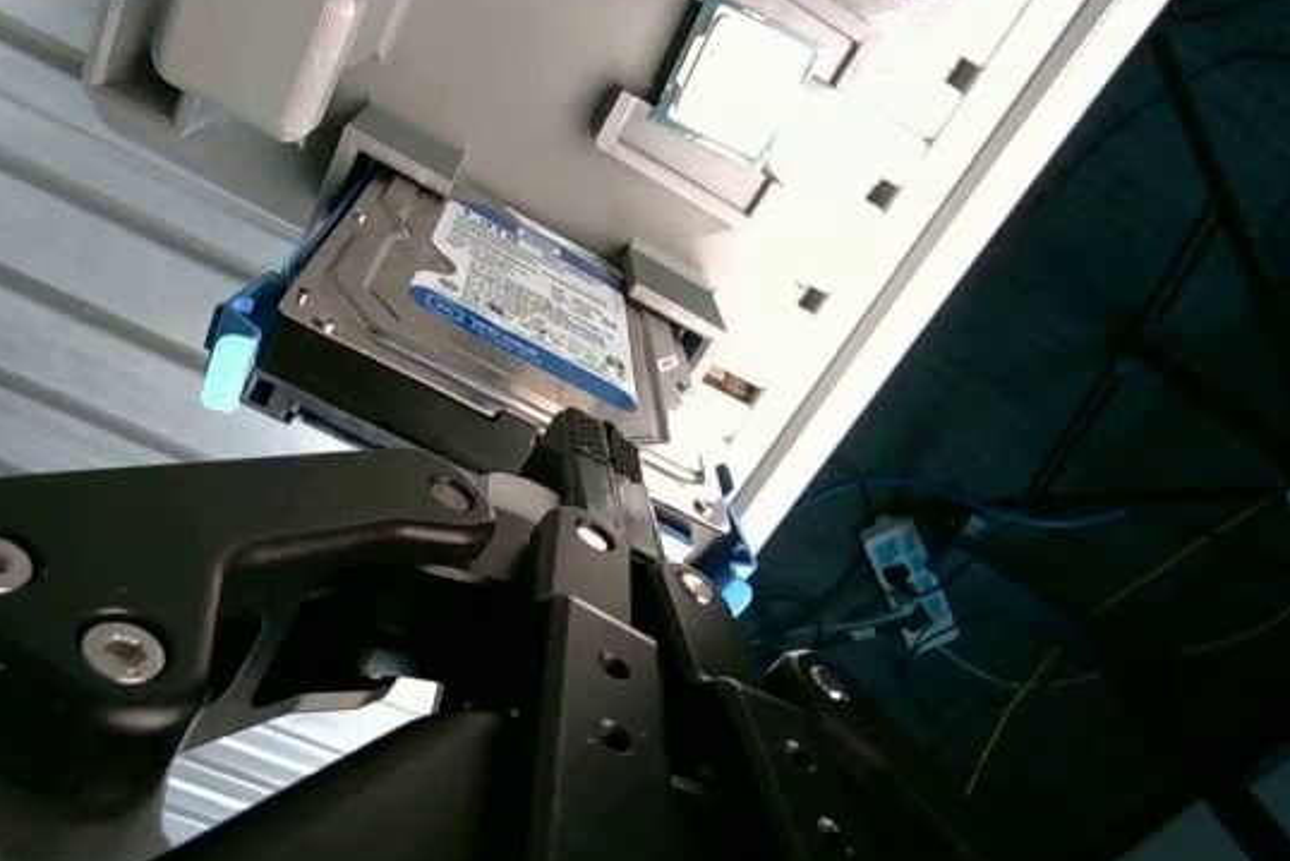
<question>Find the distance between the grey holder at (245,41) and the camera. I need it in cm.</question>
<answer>16.0</answer>
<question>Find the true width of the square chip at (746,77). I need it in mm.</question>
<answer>37</answer>
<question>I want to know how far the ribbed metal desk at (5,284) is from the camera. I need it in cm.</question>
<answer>33.4</answer>
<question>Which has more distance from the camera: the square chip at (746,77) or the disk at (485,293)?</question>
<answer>square chip</answer>
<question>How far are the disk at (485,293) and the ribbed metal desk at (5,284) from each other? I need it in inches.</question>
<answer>8.1</answer>
